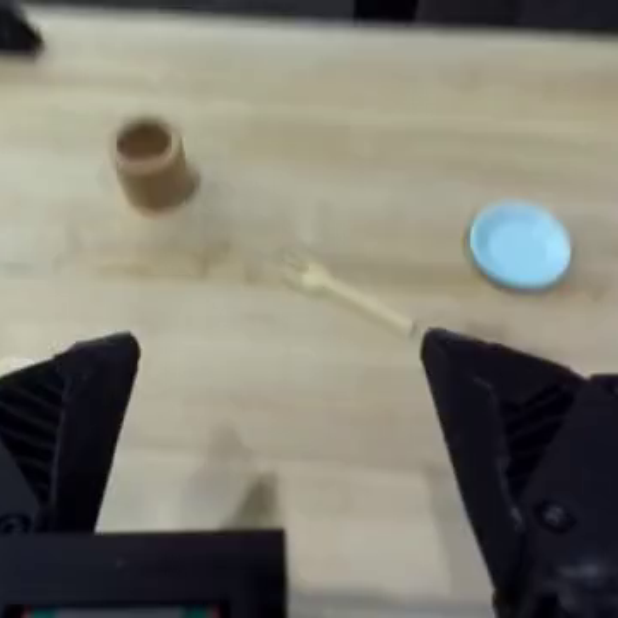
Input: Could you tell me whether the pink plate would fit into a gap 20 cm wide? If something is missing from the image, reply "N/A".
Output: N/A
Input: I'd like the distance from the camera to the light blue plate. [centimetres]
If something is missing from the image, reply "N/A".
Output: 51.3 cm
